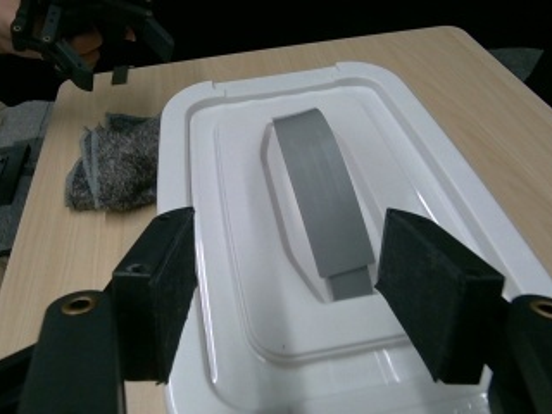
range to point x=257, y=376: 5.7 in
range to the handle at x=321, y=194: 6.3 in
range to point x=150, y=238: 3.2 in
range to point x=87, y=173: 13.6 in
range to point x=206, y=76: 20.3 in
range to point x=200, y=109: 10.0 in
